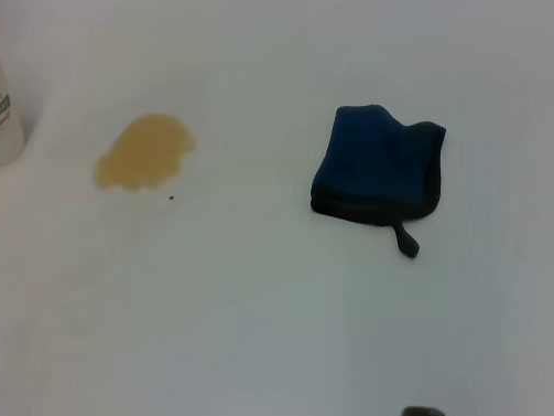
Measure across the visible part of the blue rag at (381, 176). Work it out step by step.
Real size ≈ 10.6 cm
Endpoints: (324, 157), (439, 196)
Apparent size = √((439 − 324)² + (196 − 157)²) = 121 px
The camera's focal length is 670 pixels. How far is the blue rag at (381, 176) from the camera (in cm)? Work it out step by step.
Depth = focal length × real size ÷ apparent size = 670 × 10.6 ÷ 121 = 58.7 cm
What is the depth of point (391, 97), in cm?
65.0
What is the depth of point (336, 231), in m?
0.57
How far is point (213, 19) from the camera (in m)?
0.71
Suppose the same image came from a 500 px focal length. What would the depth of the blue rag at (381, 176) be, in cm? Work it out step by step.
Depth = focal length × real size ÷ apparent size = 500 × 10.6 ÷ 121 = 43.8 cm
